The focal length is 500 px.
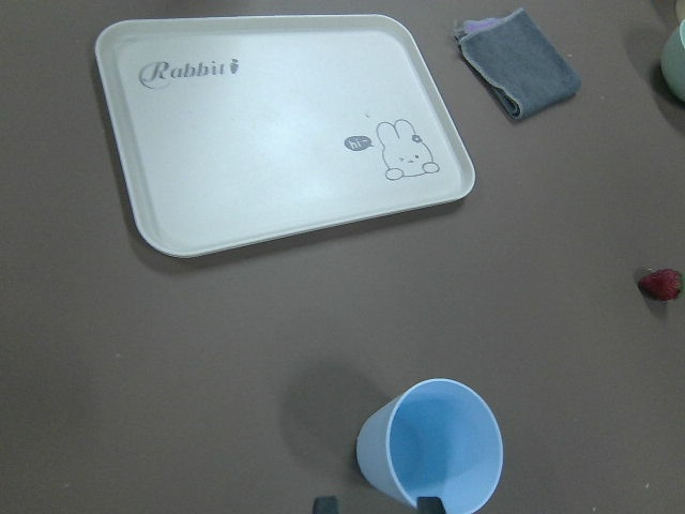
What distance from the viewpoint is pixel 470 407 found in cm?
32.1

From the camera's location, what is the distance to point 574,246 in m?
0.50

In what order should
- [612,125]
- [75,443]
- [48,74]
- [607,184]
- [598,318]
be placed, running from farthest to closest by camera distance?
[612,125] > [607,184] > [598,318] > [48,74] > [75,443]

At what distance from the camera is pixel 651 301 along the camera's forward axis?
1.663 feet

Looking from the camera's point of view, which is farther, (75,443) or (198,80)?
(198,80)

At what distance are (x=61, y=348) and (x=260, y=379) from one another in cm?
13.2

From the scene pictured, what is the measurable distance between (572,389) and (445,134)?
26.6 centimetres

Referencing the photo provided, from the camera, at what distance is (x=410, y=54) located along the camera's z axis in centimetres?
52.7

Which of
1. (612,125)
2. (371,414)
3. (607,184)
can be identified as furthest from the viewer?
(612,125)

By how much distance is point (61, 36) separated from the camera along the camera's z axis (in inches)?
16.10

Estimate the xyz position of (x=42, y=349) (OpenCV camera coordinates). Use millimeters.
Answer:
(-194, 58, 320)

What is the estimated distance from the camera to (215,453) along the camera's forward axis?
1.080 feet

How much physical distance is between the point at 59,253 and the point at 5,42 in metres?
0.19

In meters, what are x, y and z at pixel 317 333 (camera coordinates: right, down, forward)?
(-0.020, 0.056, 0.383)

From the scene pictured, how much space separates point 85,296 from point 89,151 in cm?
11.6

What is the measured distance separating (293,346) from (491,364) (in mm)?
171

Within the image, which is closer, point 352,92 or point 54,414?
point 54,414

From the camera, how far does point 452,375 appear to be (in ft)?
1.33

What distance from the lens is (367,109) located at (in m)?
0.48

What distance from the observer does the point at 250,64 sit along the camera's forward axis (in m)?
0.46

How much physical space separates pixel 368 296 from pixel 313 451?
0.417ft

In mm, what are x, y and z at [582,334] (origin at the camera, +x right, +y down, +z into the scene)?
(223, 69, 463)

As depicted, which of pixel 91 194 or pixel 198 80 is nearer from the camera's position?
pixel 91 194
